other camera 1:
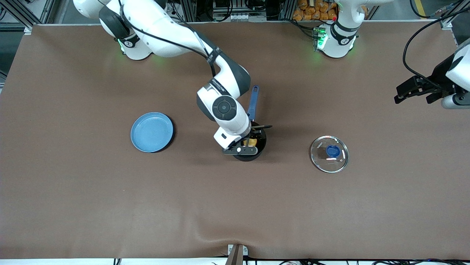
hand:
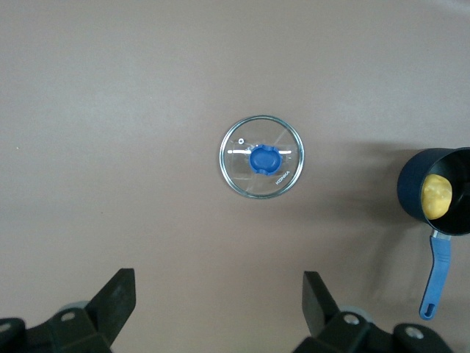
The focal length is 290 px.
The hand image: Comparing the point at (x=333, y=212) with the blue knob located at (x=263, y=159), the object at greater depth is the point at (x=333, y=212).
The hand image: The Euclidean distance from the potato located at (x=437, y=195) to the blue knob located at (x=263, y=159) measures 35.0 cm.
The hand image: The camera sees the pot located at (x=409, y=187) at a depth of 56.6 cm.
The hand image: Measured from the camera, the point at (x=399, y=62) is 57.4 cm away.
